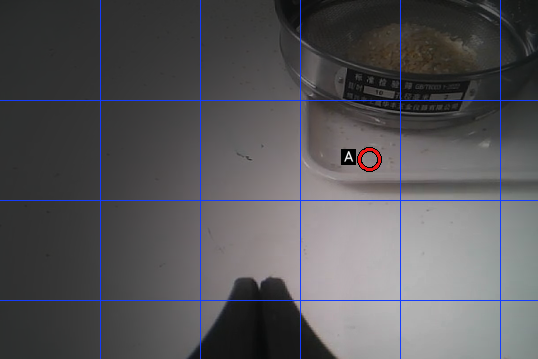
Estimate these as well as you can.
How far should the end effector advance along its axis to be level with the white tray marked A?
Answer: 7.5 in
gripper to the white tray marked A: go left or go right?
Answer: right
